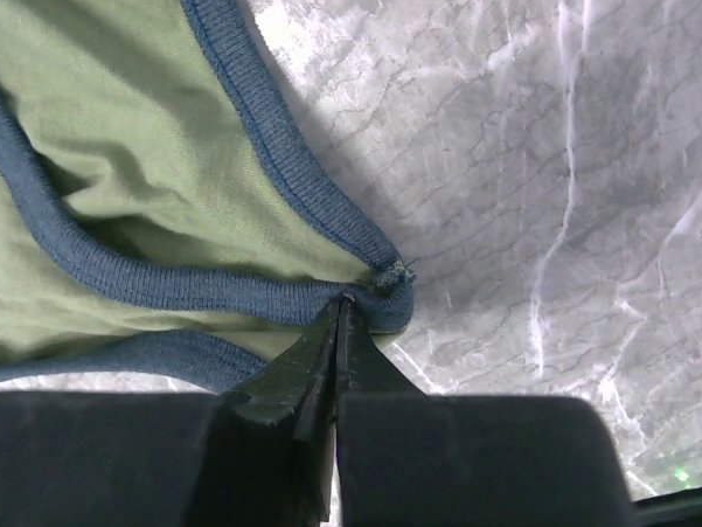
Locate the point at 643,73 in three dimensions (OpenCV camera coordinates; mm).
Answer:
(68, -44, 105)

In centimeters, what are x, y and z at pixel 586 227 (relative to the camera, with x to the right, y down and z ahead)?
(6.5, -1.0, 12.6)

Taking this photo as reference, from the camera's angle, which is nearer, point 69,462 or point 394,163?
point 69,462

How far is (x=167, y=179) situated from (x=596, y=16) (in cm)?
11.6

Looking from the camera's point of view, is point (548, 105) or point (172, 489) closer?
point (172, 489)

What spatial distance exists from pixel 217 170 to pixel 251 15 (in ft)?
0.133

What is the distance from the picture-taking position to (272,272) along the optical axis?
144 mm

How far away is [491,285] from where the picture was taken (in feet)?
0.459

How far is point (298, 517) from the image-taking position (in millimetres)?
69

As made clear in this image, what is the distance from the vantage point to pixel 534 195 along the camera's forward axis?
124 mm

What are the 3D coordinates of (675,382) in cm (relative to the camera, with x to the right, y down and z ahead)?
(10.6, 3.9, 14.7)

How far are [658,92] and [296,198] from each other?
0.093 m

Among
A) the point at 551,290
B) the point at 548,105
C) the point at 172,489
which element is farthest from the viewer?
the point at 551,290

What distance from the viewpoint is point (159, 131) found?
12.4 cm

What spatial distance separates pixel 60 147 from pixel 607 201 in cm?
15.3

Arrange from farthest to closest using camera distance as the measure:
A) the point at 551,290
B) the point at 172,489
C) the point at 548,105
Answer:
the point at 551,290, the point at 548,105, the point at 172,489

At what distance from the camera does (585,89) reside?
10.8cm

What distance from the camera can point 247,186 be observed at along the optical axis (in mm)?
132

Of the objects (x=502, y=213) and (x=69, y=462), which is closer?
(x=69, y=462)

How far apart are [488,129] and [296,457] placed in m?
0.095

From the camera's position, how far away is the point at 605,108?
11.0cm

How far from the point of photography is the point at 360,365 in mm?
94

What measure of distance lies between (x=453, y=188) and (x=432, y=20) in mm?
43
